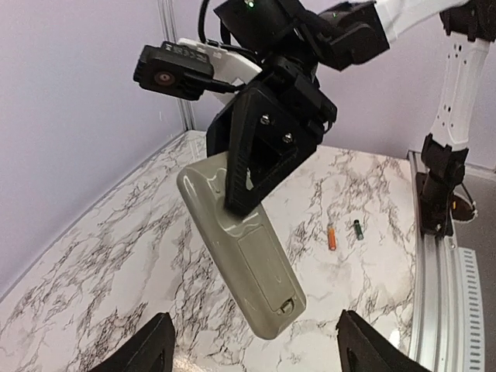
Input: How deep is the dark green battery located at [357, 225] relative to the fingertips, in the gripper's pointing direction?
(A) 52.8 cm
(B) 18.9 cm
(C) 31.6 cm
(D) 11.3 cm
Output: (C) 31.6 cm
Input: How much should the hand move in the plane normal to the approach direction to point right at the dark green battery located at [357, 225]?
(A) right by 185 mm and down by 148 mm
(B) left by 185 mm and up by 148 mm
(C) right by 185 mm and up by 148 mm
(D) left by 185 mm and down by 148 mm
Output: (A) right by 185 mm and down by 148 mm
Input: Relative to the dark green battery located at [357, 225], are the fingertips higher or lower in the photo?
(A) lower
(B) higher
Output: (A) lower
